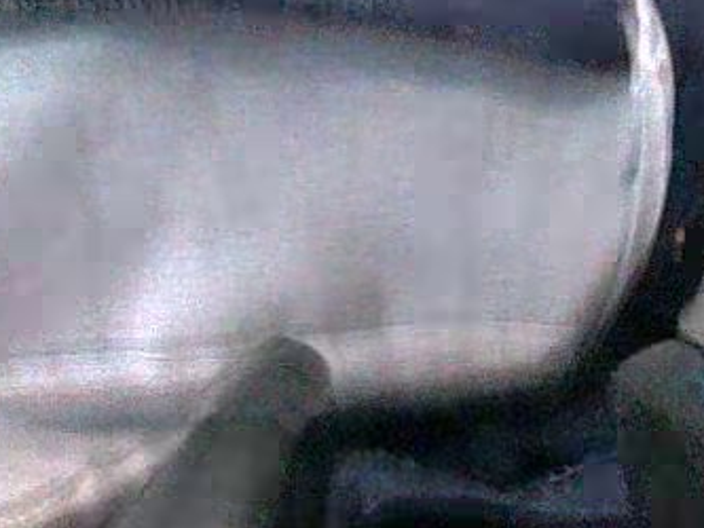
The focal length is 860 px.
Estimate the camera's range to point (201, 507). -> 64 mm
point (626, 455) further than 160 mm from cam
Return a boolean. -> False
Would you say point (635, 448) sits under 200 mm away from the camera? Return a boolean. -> True
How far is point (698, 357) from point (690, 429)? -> 12 mm
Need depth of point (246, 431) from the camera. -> 73 mm
